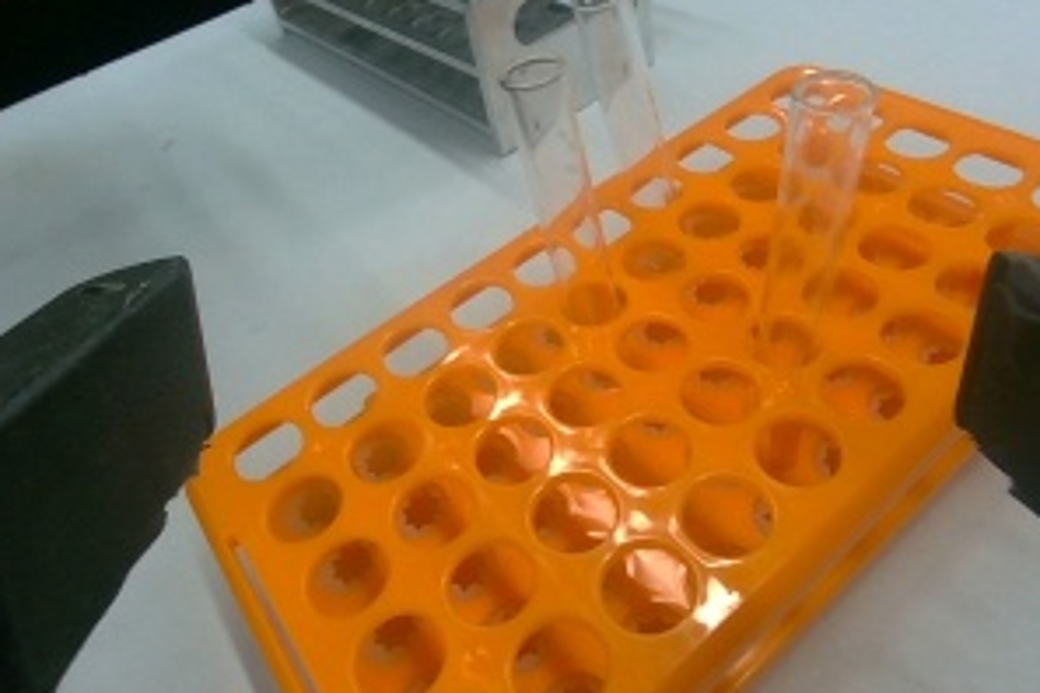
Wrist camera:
Prompt: Give your best guess for how wide the test tube at (537,82) is. Answer in cm.
Response: 1.3 cm

